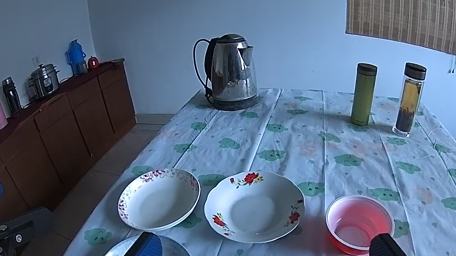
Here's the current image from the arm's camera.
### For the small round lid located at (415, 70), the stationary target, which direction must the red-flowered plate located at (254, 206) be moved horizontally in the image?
Right.

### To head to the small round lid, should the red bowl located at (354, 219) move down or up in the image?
Up.

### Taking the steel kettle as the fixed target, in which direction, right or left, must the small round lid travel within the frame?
Left.

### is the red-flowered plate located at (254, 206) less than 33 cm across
Yes.

